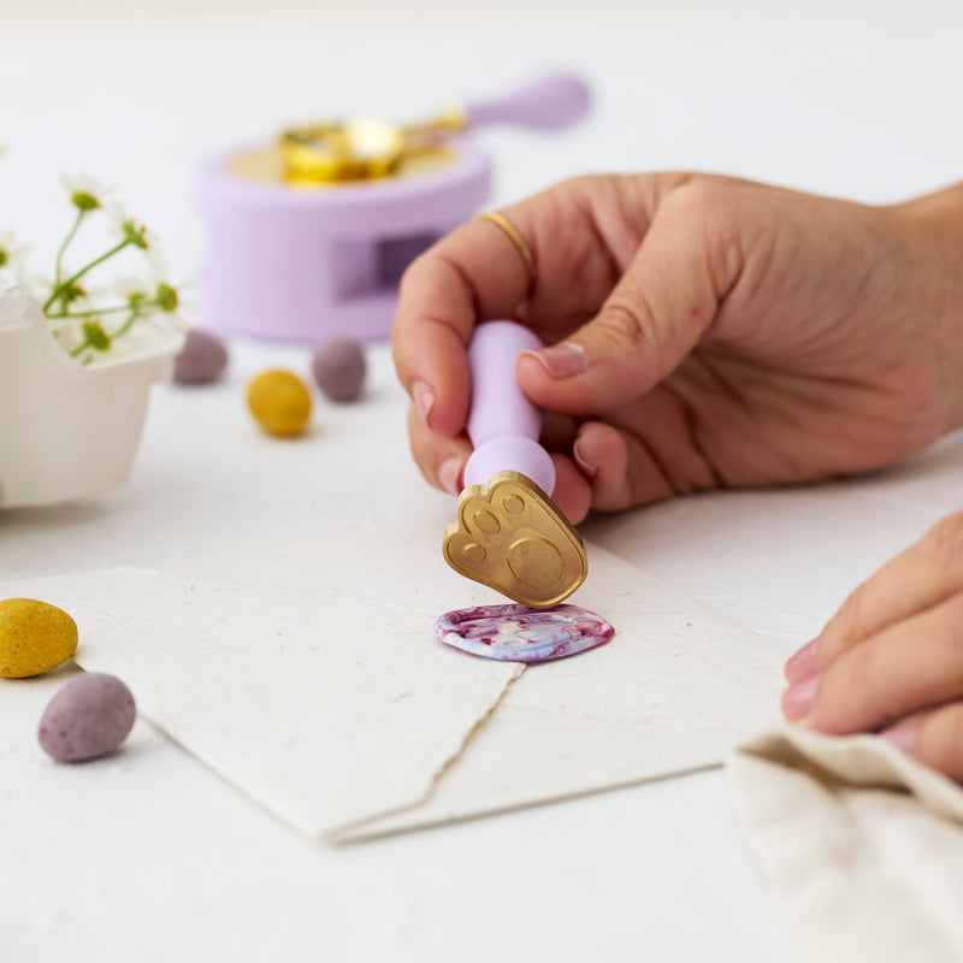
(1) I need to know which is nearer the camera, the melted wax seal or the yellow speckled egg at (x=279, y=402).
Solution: The melted wax seal is nearer.
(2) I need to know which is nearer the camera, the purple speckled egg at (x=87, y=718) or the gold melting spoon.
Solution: The purple speckled egg is nearer.
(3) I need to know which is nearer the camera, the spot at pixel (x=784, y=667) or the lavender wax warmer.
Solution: The spot at pixel (x=784, y=667) is nearer.
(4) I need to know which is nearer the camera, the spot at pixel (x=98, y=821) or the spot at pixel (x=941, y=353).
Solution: The spot at pixel (x=98, y=821) is nearer.
